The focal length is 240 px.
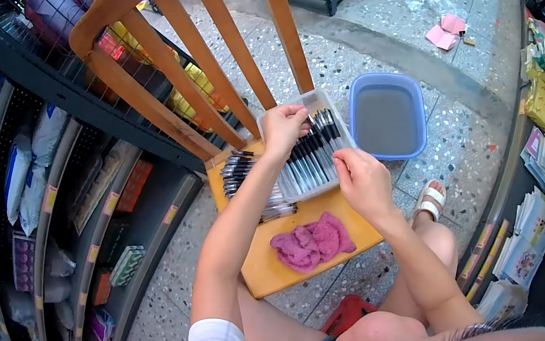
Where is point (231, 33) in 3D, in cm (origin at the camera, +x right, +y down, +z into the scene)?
(-7.8, -22.4, 35.5)

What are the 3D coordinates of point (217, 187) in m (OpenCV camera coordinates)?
(-0.135, 0.042, 0.583)

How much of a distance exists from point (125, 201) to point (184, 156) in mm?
398

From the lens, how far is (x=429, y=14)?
0.905m

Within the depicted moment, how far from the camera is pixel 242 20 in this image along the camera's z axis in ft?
4.151

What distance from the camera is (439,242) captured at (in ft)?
1.161

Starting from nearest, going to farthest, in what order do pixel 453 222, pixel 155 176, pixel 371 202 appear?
pixel 371 202, pixel 453 222, pixel 155 176

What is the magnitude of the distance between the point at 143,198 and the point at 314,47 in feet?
3.541

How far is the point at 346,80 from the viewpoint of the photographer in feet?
3.186

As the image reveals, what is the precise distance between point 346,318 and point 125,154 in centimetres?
84.1

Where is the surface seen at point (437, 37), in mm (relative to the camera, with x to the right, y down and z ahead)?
(775, -657, 838)

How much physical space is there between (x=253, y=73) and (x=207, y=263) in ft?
1.082

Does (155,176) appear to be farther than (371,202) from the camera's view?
Yes

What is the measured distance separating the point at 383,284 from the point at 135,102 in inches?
36.78

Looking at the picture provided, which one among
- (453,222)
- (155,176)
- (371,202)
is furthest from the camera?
(155,176)

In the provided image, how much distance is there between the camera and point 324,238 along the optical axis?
0.465 m

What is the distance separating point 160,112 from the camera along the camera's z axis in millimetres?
456

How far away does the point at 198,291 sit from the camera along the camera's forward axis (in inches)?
12.12

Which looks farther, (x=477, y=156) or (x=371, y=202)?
(x=477, y=156)

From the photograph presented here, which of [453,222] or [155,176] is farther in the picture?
[155,176]

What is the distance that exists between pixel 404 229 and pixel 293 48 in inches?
14.90

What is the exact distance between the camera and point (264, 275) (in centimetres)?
50.9

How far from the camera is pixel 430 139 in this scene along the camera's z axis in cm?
81.0
